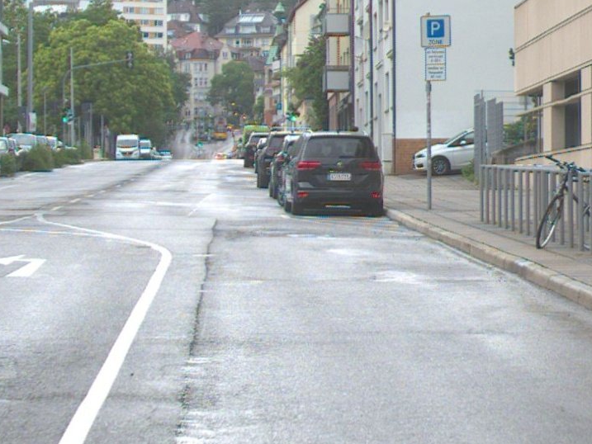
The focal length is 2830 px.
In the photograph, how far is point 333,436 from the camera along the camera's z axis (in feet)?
45.9

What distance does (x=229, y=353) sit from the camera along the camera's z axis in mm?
18948

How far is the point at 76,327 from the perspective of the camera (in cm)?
2126

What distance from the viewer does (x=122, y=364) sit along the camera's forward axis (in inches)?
714

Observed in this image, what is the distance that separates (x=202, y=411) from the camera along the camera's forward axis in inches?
605

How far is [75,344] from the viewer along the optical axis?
19.6 meters

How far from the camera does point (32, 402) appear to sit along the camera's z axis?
16052 mm

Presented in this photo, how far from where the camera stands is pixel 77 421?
14848 millimetres

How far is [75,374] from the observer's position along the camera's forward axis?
57.5 ft
